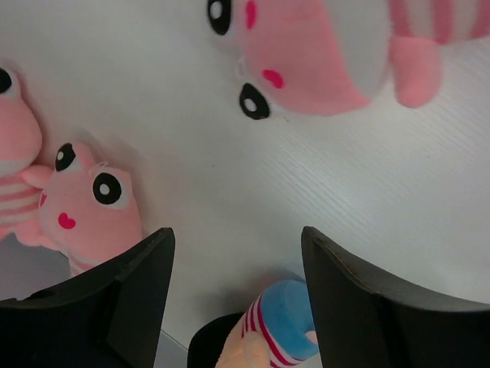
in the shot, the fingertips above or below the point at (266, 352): above
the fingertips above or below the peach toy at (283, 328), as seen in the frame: above
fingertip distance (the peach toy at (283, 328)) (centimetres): 17
